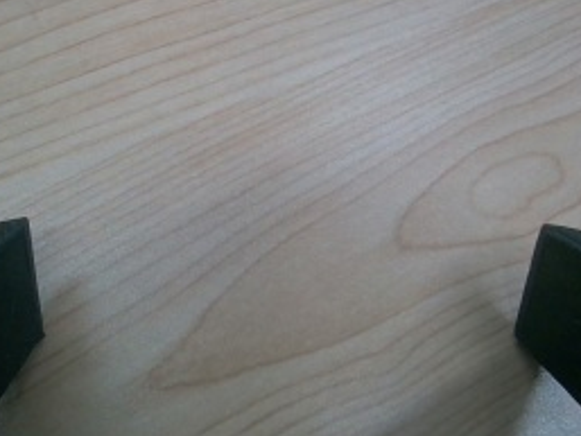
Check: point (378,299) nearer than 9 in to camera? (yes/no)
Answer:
yes
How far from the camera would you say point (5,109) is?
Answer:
about 4.4 in
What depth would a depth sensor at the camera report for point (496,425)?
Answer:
about 3.7 in
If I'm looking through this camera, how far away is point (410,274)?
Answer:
about 4.1 in
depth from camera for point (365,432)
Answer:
about 3.5 in
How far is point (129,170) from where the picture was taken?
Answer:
about 4.3 in
